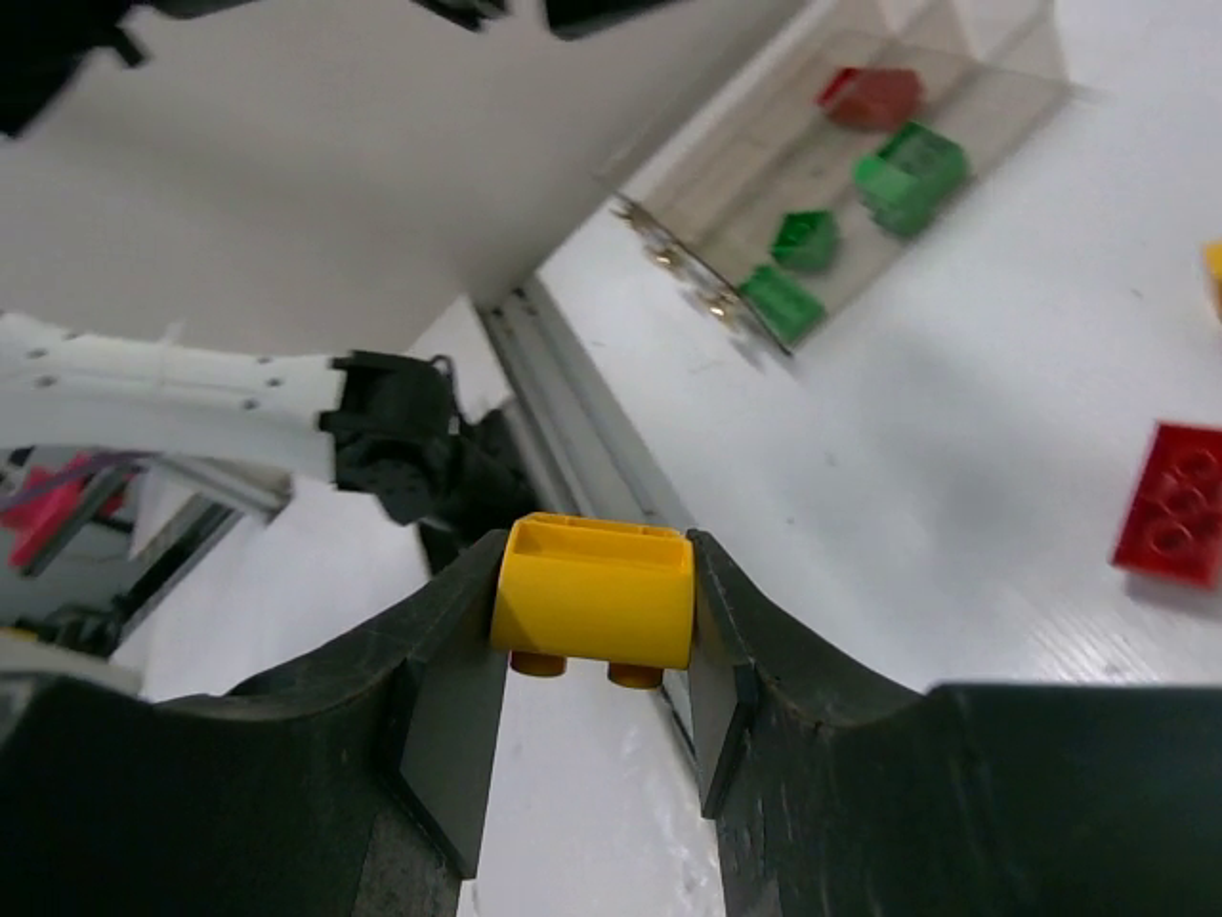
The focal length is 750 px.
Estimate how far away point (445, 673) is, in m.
0.090
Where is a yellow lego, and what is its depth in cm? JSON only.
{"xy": [587, 591], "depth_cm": 12.2}
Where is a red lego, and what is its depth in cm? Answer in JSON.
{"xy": [875, 96], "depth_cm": 48.1}
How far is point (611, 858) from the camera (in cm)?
36.3
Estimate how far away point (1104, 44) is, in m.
0.430
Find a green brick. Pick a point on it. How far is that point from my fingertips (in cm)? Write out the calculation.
Where the fingertips would meet: at (598, 549), depth ~ 14.9 cm
Green brick: at (778, 297), depth ~ 42.9 cm
Forward = object depth - fingertip depth = 42.9 - 14.9 = 28.0 cm
Right of the fingertips ~ 9.2 cm
Down from the fingertips ~ -10.8 cm
Distance = sqrt(forward**2 + right**2 + down**2) = sqrt(28.0**2 + 9.2**2 + (-10.8)**2) = 31.4 cm
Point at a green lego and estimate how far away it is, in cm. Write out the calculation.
Location: (919, 167)
Opposite edges: (873, 213), (947, 138)
Size in the image = sqrt((947 - 873)**2 + (213 - 138)**2) = 105 px
Actual size ~ 5.6 cm
Distance from the camera = focal length * actual size / size in the image = 750 * 5.6 / 105 = 40.0 cm
